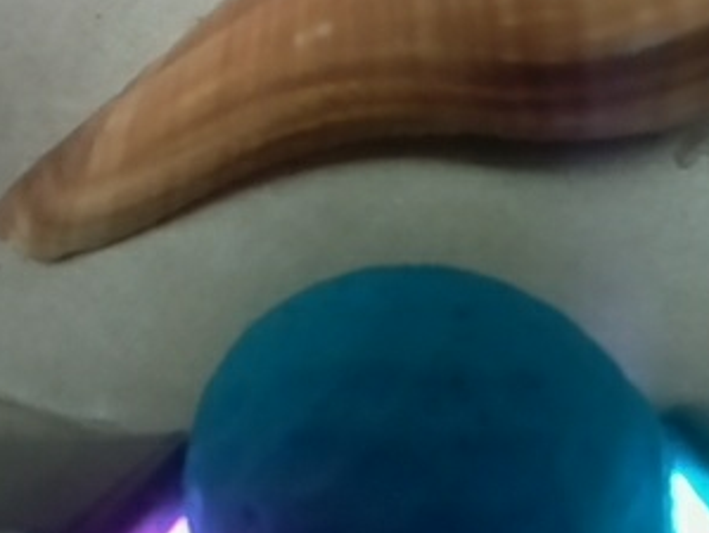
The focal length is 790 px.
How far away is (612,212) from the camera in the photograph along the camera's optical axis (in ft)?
0.203

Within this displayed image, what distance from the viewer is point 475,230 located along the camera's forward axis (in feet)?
0.207

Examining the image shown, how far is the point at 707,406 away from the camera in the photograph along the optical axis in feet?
0.207

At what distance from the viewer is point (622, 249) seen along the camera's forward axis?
0.062m

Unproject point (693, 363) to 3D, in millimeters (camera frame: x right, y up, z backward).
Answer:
(28, -8, -63)

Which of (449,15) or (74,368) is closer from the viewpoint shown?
(449,15)

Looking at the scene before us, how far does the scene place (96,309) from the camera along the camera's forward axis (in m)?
0.067

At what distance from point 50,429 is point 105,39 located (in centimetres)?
3.4

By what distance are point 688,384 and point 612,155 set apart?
0.066ft

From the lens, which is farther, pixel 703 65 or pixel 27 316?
pixel 27 316

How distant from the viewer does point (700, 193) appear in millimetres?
61

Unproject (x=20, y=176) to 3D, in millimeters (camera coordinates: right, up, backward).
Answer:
(-28, 7, -65)

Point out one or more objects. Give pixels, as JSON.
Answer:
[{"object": "ball", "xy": [430, 508]}]

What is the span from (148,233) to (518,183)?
0.100ft

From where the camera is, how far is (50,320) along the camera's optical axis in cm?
6.7

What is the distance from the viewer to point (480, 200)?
0.205 feet
